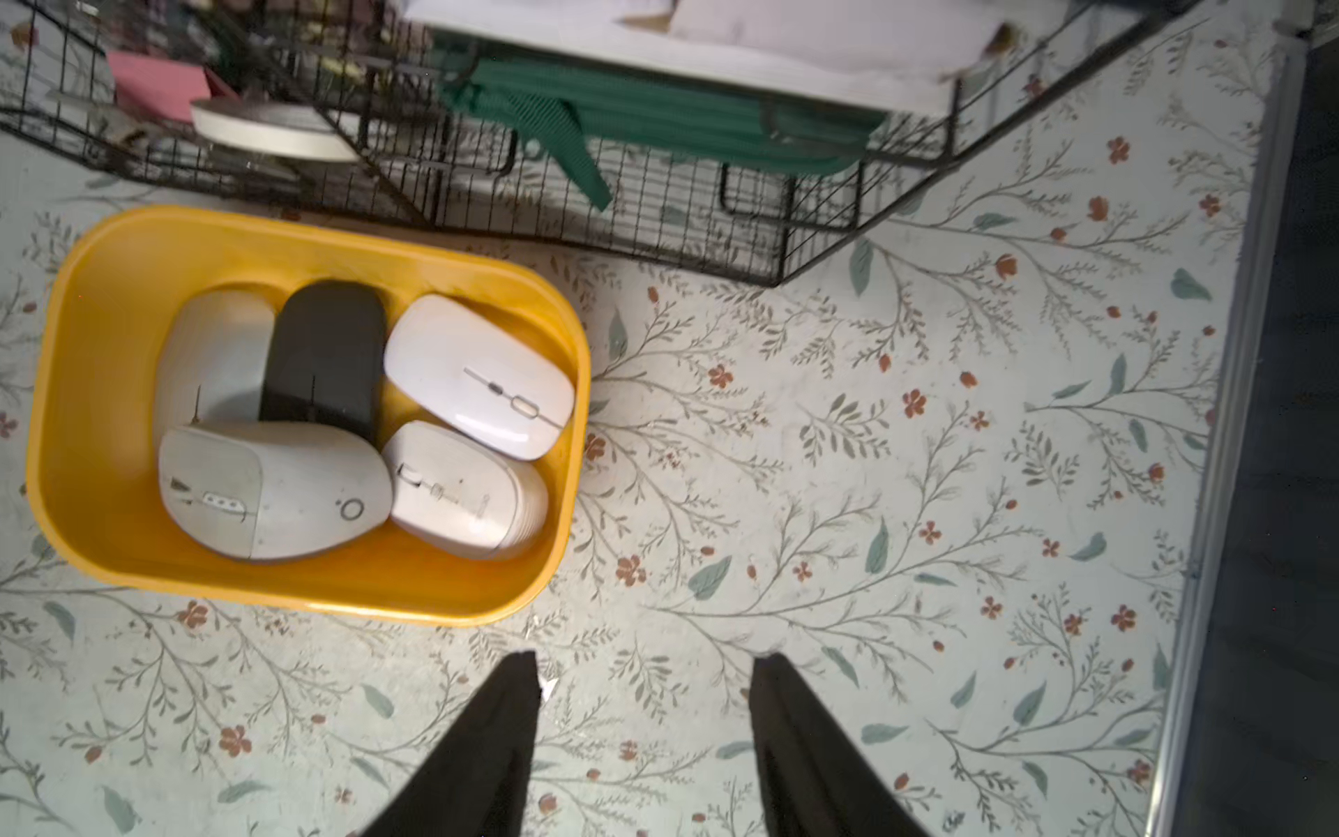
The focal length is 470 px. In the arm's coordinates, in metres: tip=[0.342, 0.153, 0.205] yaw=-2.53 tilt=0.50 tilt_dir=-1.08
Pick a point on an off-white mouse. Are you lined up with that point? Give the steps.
Off-white mouse: at (471, 501)
Going straight down, the gripper lands at: (633, 508)
Offset right in the picture ≈ -0.091 m
Offset up in the picture ≈ 0.009 m
Picture right, in the arm's axes = (cos(yaw), sin(yaw)) = (cos(-2.53), sin(-2.53)) = (-0.819, -0.574)
Picture up, in the arm's axes = (-sin(yaw), cos(yaw)) = (0.574, -0.819)
Move = offset right × picture right + offset up × picture up = -0.091 × (-0.819, -0.574) + 0.009 × (0.574, -0.819) = (0.080, 0.045) m
Target = tip + move = (0.342, 0.153) + (0.080, 0.045) = (0.422, 0.198) m
Distance to move = √(0.080² + 0.045²) = 0.092 m
Lined up (within 0.02 m)? 0.092 ≥ 0.02, so no
